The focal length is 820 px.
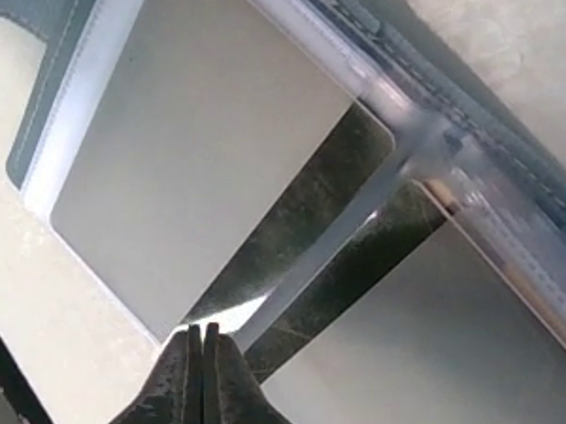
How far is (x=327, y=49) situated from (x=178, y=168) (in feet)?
0.15

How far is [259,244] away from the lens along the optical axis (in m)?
0.16

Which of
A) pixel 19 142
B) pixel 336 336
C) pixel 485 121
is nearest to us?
pixel 485 121

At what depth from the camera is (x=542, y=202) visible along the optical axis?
0.13m

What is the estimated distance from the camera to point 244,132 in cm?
15.2

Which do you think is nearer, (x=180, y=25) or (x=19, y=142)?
(x=180, y=25)

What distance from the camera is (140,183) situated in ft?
0.57

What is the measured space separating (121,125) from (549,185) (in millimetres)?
86

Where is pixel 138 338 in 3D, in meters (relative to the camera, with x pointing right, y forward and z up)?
(-0.039, 0.214, -0.034)

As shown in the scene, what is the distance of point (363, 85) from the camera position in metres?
0.14

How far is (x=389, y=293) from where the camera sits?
0.469ft

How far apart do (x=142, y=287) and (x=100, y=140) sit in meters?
0.04

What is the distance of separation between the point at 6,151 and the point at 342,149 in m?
0.11

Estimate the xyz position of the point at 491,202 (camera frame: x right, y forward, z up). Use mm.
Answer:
(32, 128, 1)

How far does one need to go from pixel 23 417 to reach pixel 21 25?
14.6cm

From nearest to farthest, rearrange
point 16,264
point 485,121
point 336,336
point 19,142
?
point 485,121, point 336,336, point 19,142, point 16,264

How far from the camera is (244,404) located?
10.3cm

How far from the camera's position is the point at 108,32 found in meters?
0.16

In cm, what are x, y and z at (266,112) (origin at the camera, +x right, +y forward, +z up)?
(-0.3, 14.7, 1.8)

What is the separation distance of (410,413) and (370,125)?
0.05m

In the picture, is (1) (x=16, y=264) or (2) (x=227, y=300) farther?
(1) (x=16, y=264)

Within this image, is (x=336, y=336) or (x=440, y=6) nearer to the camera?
(x=440, y=6)

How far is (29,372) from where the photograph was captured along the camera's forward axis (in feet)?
0.84
